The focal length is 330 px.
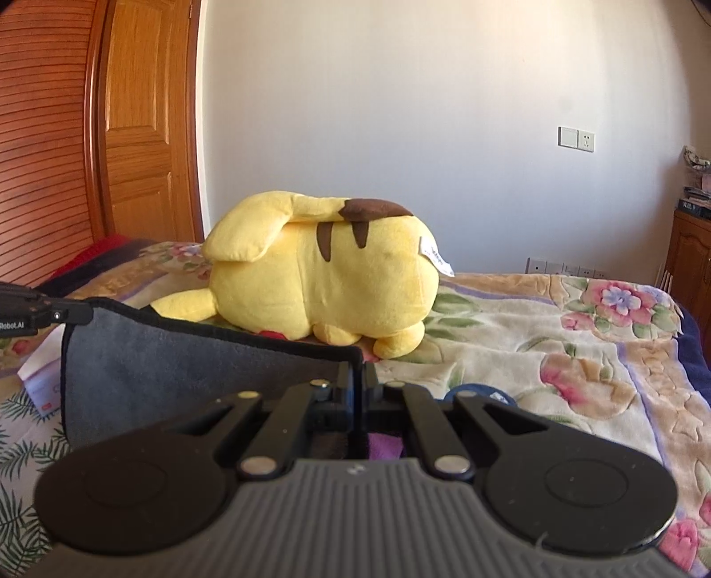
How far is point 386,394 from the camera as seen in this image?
0.317 feet

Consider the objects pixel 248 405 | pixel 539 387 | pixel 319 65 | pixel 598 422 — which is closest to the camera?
pixel 248 405

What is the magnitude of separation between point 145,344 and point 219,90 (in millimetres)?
1812

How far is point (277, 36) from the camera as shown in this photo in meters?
1.24

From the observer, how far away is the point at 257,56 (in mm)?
1316

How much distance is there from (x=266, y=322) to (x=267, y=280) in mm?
64

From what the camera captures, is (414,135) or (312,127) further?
(312,127)

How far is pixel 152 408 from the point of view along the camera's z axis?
0.532 ft

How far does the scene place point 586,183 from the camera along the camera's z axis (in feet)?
3.57

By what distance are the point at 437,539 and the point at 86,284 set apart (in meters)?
0.85

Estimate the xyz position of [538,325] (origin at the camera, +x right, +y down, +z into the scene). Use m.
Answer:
(0.323, 0.060, 0.520)

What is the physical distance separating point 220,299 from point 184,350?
1.115ft

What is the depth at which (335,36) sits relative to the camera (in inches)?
46.35

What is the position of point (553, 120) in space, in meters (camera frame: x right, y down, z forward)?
(0.807, -0.704, 1.043)

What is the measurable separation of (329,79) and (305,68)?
0.15 metres

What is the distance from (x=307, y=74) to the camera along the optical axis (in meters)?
1.29

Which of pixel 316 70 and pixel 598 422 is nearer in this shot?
pixel 598 422

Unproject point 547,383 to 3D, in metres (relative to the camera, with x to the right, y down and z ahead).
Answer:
(0.263, 0.127, 0.388)

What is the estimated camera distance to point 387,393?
0.10 metres

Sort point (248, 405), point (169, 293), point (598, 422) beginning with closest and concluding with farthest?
point (248, 405), point (598, 422), point (169, 293)

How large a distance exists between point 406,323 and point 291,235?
0.708ft

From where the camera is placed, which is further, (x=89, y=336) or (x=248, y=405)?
(x=89, y=336)

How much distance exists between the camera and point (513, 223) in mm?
1275
